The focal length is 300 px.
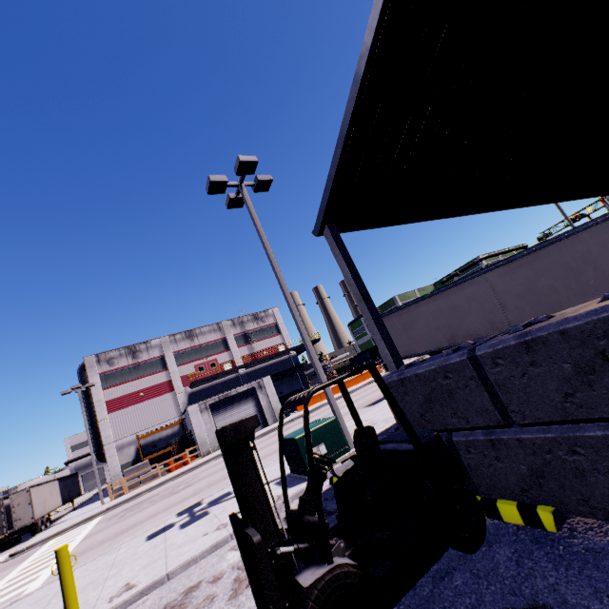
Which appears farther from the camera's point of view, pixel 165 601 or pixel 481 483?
pixel 165 601

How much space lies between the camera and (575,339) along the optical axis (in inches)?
111

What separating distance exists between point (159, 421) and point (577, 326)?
39.9 metres

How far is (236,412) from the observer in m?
31.5

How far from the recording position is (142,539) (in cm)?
895

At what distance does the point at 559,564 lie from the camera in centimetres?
268

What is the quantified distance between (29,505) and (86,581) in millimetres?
27705

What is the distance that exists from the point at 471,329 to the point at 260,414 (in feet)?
81.5

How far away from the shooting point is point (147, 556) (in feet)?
23.6

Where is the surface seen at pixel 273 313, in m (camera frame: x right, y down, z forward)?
(-4.71, 1.38, 46.41)

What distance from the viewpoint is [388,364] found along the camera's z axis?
6.50 m

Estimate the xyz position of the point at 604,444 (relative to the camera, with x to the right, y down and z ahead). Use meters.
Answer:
(2.78, 1.30, 2.82)

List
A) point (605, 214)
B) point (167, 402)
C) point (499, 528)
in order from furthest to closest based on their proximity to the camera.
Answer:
point (167, 402) → point (605, 214) → point (499, 528)

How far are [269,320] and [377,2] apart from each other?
42.3 metres

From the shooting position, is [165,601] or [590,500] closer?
[590,500]

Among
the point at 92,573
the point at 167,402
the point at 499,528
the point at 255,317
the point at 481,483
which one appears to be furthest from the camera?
the point at 255,317

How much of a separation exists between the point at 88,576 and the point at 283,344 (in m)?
37.5

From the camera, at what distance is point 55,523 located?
2619 cm

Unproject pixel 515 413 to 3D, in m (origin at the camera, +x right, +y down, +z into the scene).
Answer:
(2.39, 1.24, 3.45)

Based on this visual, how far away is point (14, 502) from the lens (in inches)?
1002

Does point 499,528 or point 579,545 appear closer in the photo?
point 579,545

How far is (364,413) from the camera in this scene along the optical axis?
46.0 feet

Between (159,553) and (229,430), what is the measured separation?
663 cm
